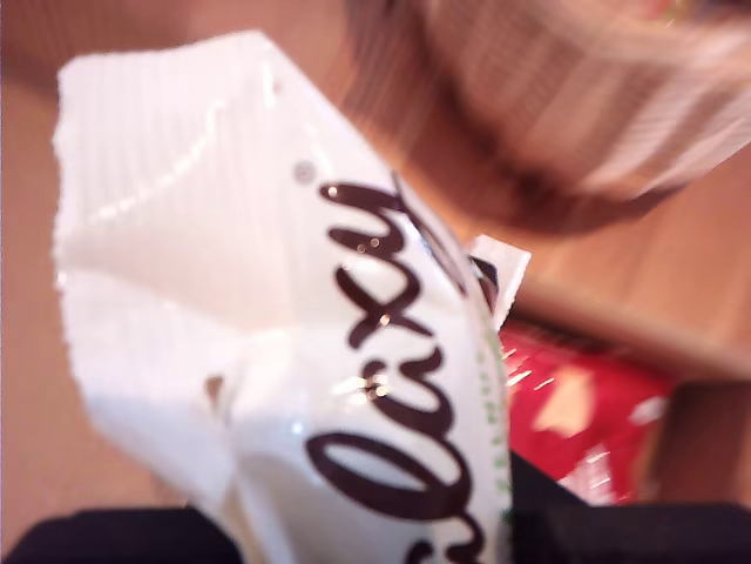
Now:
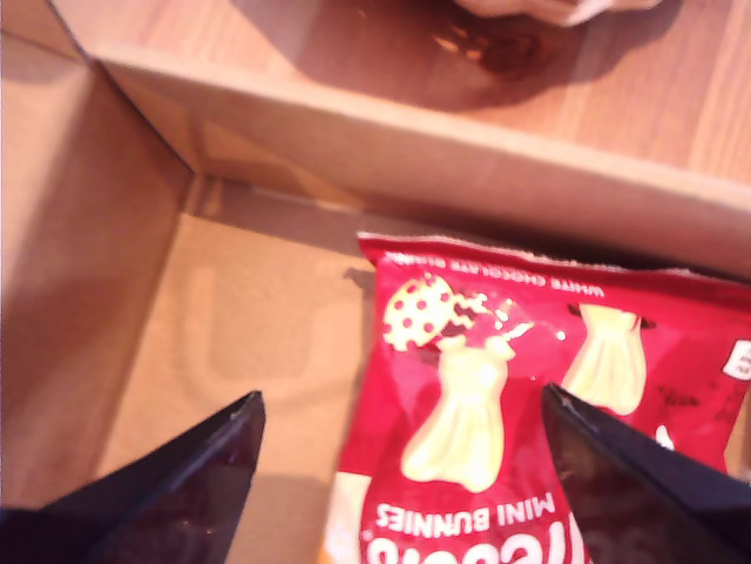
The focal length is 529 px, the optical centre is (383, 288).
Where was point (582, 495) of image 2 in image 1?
on the gripper
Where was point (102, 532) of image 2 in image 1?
on the gripper
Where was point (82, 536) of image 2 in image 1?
on the gripper
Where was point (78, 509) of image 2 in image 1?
on the gripper
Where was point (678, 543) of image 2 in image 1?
on the gripper
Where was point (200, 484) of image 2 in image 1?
on the gripper
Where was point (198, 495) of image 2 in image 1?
on the gripper
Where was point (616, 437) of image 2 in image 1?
on the gripper
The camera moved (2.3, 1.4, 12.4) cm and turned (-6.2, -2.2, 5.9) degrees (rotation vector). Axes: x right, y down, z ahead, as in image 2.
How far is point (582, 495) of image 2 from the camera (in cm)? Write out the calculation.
In image 1: it moves with the camera, so can't triangulate
Depth ≈ 11.0 cm
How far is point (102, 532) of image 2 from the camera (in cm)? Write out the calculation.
In image 1: it moves with the camera, so can't triangulate
Depth ≈ 7.2 cm
